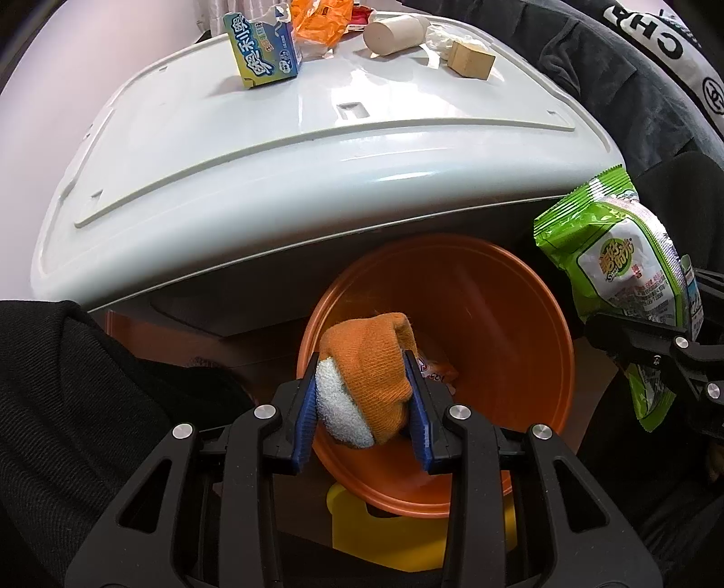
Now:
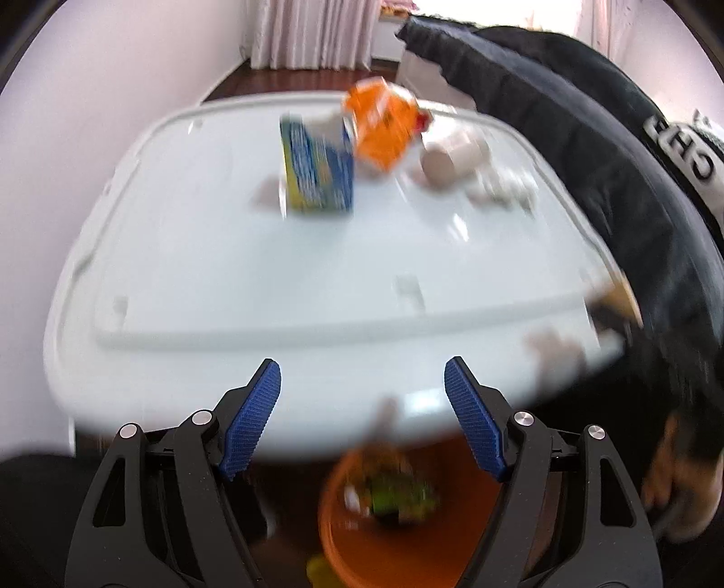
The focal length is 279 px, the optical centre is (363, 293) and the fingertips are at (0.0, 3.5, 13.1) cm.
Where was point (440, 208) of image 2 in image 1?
[384, 66]
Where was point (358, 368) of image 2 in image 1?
[299, 164]
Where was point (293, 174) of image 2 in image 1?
[241, 56]
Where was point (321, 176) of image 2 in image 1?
[263, 48]
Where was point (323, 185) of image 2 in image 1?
[266, 55]
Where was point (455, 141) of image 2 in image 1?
[394, 18]
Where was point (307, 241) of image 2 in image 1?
[257, 99]
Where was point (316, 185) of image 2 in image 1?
[260, 58]
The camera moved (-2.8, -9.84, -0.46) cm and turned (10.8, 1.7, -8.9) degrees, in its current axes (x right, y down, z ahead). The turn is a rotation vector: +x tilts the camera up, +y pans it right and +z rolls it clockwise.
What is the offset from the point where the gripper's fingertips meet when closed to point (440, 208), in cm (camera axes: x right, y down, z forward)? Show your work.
Same point in image 1: (384, 66)
Lens distortion: too large to triangulate
Depth by eye ≈ 25.5 cm
Right of the camera ≈ 7.4 cm
Down from the camera ≈ -8.3 cm
Offset = (right, down, depth) - fingertips = (7.4, -8.3, 25.5) - (0.0, 3.5, 13.1) = (7.4, -11.8, 12.4) cm
Is that point where the fingertips would close? no
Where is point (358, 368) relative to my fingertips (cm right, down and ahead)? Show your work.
Same point in image 1: (299, 164)
Lens distortion: too large to triangulate
Depth by eye ≈ 16.4 cm
Right of the camera = (x - centre x) · depth / focal length = (358 - 363) · 16.4 / 279 = -0.3 cm
Down from the camera = (y - centre y) · depth / focal length = (368 - 293) · 16.4 / 279 = 4.4 cm
Offset = (right, down, depth) - fingertips = (-0.3, 4.4, 16.4) - (0.0, 3.5, 13.1) = (-0.3, 0.9, 3.3) cm
Is that point where the fingertips would close? no
